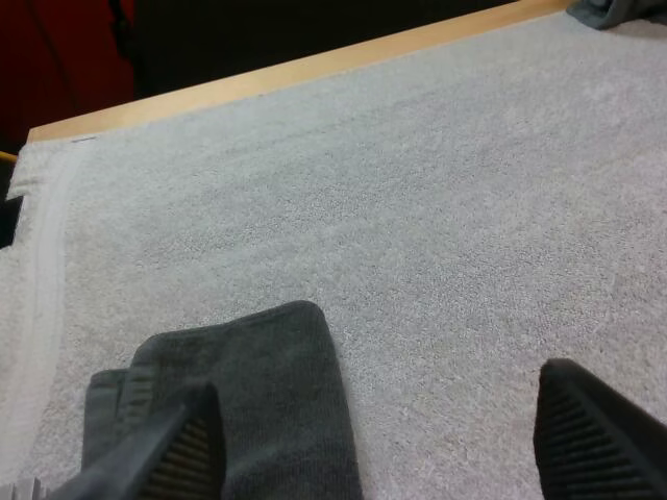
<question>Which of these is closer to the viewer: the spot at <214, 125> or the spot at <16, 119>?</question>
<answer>the spot at <214, 125></answer>
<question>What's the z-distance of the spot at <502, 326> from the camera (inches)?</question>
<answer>15.3 inches</answer>
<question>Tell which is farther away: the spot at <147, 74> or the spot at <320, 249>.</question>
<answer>the spot at <147, 74></answer>
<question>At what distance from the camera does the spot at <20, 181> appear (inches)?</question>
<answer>22.7 inches</answer>
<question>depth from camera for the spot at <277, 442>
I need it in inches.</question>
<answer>13.2 inches</answer>
